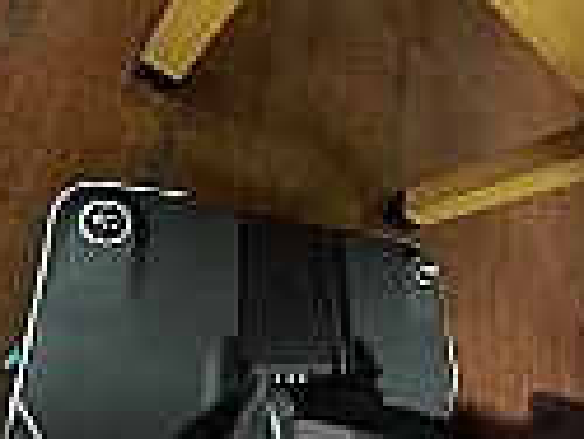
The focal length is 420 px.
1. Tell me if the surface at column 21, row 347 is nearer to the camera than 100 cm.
Yes
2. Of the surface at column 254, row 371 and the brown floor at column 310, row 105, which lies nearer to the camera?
The surface at column 254, row 371 is closer to the camera.
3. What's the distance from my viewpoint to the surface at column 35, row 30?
The depth is 80.3 cm.
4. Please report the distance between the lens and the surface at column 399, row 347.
About 69.1 cm.
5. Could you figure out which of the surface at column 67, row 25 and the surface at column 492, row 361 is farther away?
That's the surface at column 492, row 361.
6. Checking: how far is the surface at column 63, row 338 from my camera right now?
Roughly 46.9 cm.
